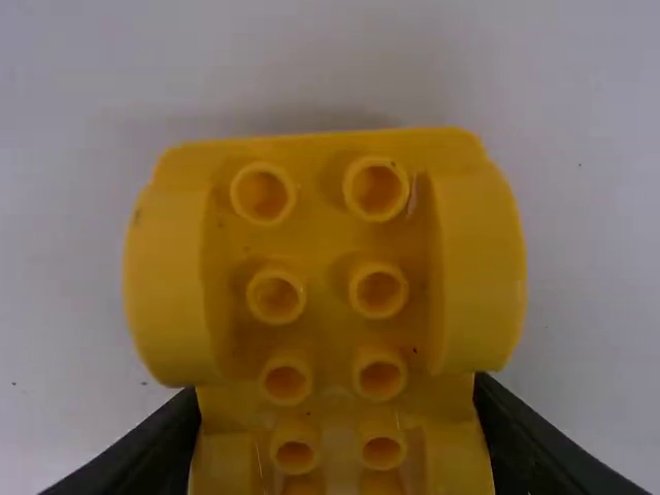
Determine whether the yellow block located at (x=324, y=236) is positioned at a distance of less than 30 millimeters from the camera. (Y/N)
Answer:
N.
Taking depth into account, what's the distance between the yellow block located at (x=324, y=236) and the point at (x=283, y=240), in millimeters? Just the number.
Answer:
6
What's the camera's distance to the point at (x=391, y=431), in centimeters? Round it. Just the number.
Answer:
7
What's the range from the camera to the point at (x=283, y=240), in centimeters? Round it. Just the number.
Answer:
6
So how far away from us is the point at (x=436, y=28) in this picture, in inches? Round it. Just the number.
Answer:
3
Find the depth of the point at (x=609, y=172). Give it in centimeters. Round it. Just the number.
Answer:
8
